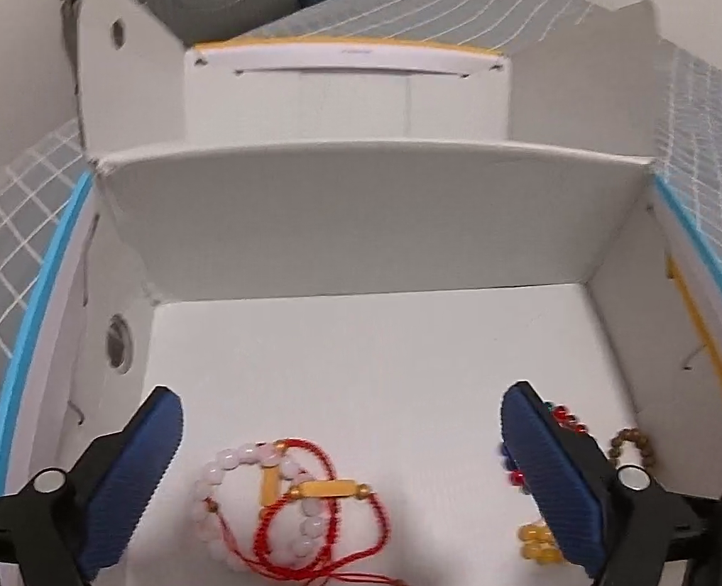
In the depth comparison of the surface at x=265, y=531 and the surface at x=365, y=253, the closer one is the surface at x=265, y=531.
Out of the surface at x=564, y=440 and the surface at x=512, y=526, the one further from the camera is the surface at x=512, y=526.
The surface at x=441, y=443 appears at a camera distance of 23.7 cm.
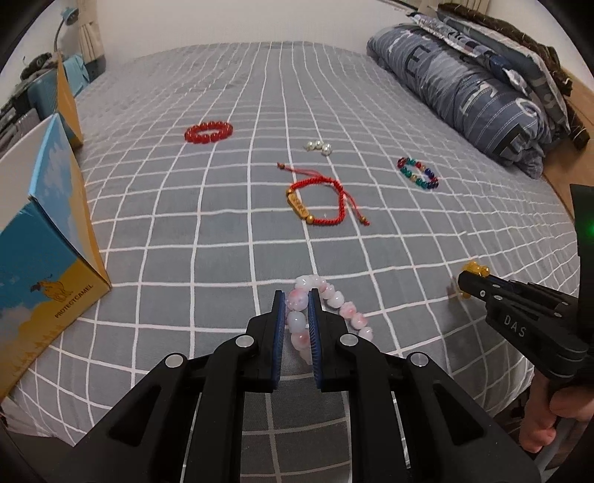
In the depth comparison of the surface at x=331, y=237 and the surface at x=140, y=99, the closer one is the surface at x=331, y=237.
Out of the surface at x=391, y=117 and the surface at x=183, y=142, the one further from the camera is the surface at x=391, y=117.
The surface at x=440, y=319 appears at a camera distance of 16.7 cm.
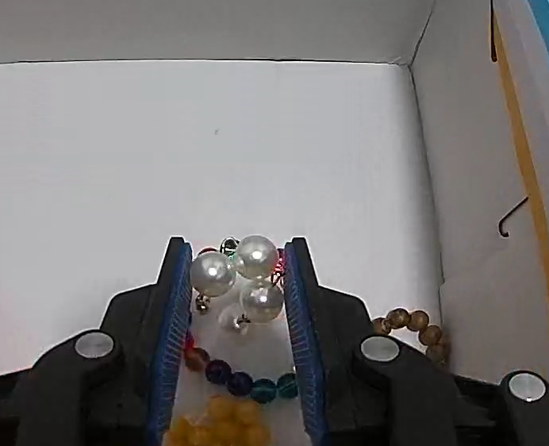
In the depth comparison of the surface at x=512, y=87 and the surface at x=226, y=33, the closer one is the surface at x=512, y=87.
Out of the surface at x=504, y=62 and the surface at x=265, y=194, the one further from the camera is the surface at x=265, y=194.
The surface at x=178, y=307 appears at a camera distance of 10.1 cm.
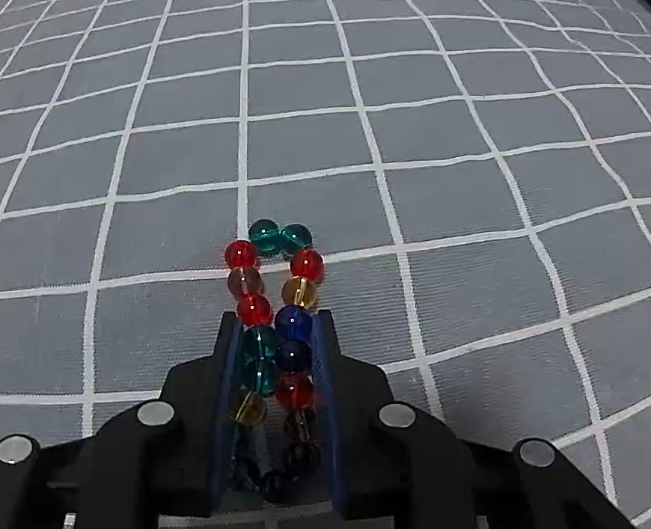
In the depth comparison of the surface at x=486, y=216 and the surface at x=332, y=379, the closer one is the surface at x=332, y=379.
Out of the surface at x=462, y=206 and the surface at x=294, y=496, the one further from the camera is the surface at x=462, y=206.
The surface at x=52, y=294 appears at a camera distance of 13.3 cm.
